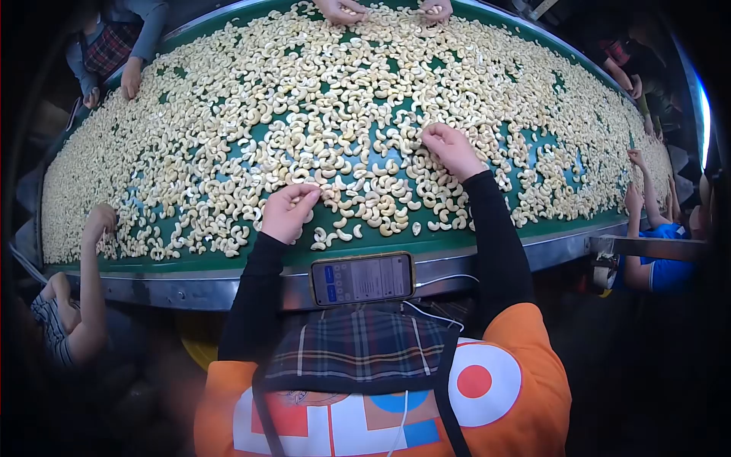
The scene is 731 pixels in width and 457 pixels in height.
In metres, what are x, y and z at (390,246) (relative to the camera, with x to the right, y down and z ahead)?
(0.032, 0.024, 0.399)

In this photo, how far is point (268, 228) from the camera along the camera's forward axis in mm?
304

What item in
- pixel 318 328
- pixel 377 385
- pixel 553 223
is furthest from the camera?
pixel 553 223

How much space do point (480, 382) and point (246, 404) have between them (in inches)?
8.43

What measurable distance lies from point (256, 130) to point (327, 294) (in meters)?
0.314

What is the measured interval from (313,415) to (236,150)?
0.423m

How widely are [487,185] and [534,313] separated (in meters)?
0.208

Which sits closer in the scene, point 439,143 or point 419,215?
point 439,143

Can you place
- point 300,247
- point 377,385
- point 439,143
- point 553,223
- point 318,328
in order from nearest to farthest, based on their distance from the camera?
1. point 377,385
2. point 318,328
3. point 439,143
4. point 300,247
5. point 553,223

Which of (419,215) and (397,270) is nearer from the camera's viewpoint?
(397,270)

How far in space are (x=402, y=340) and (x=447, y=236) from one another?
24.7 centimetres

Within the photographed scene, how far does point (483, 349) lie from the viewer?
7.56 inches

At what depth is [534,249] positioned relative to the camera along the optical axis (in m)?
0.398

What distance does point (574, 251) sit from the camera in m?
0.436

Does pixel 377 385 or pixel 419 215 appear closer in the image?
pixel 377 385

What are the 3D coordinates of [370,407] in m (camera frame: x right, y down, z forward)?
(-0.001, 0.162, 0.174)

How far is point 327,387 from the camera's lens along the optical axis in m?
0.175

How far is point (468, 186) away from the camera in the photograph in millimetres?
353

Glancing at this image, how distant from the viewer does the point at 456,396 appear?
0.164 m

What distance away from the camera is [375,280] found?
35.7 centimetres

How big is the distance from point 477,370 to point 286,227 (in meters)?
0.288

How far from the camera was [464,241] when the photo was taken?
16.59 inches

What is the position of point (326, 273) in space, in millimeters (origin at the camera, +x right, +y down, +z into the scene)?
(-67, 62, 349)
